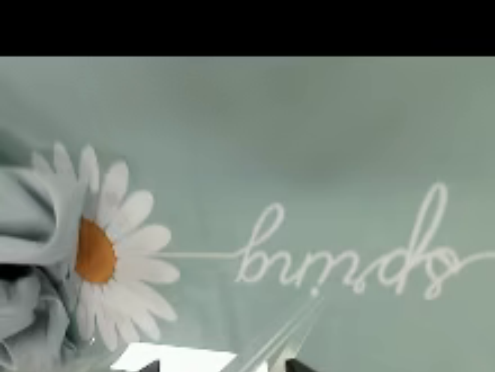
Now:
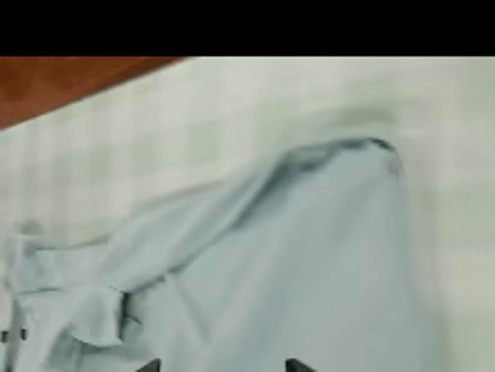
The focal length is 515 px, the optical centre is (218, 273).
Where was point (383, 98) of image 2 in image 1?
out of view
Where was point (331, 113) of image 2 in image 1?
out of view
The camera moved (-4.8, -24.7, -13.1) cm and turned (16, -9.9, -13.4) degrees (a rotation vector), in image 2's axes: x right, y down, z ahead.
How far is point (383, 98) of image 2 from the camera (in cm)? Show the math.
Match in image 1: out of view, so can't triangulate
Depth ≈ 35.3 cm
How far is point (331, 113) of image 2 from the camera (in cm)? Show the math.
Match in image 1: out of view, so can't triangulate
Depth ≈ 38.2 cm
